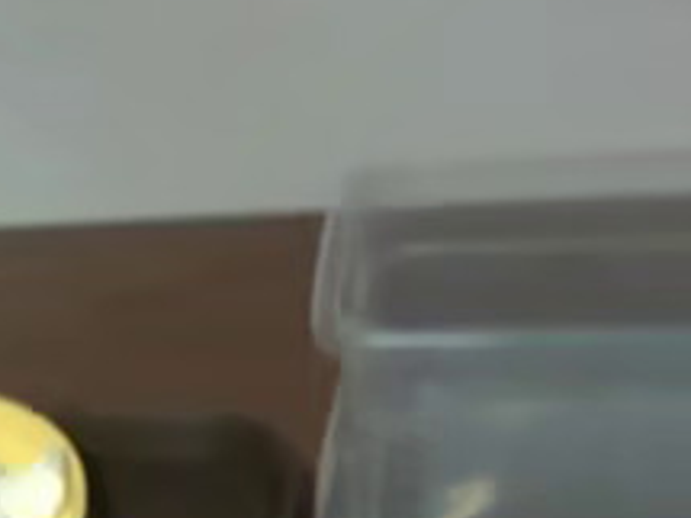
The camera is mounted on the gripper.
Using depth, how far is the point at [422, 497] from the point at [181, 387]? Report lengths in millimeters. Digits only.
134
Using depth, how far is the point at [236, 236] from the point at [33, 419]? Report lengths in millimeters. Digits only.
229
Using depth, how far is the point at [107, 62] from the point at [544, 333]? Report lengths in millimeters. Digits only.
308
